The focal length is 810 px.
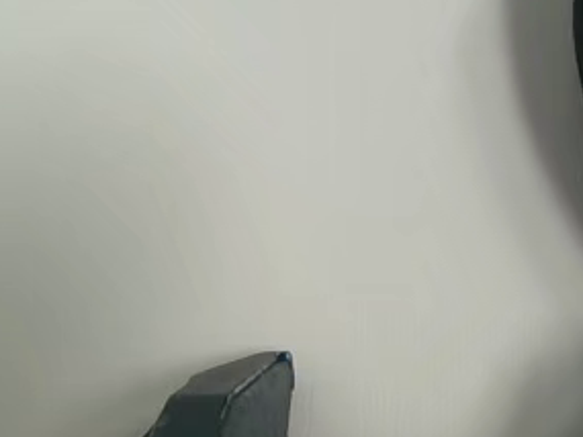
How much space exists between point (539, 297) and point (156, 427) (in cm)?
6.2

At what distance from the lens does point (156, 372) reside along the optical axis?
106 mm

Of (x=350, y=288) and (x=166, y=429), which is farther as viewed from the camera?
(x=350, y=288)

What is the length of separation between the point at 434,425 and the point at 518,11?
0.083m

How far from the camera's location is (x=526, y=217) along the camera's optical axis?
0.123m

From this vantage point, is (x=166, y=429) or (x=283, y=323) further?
(x=283, y=323)

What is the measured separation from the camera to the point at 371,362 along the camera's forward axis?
108mm

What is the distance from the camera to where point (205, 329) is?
4.32 inches

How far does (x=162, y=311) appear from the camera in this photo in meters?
0.111

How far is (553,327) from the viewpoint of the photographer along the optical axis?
0.112 meters

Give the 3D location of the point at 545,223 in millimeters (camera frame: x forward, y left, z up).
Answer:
(122, -39, -1)

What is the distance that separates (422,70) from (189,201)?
4.7cm

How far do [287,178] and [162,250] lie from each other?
2.2 centimetres

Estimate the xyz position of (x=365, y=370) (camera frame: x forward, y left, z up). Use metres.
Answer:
(0.107, -0.010, -0.021)

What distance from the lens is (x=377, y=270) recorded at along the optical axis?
116 millimetres

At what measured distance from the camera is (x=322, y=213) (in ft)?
0.397

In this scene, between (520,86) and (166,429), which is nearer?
(166,429)

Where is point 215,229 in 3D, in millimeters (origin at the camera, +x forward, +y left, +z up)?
(118, 10, -2)

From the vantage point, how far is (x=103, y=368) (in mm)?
106

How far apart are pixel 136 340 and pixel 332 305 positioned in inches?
1.04
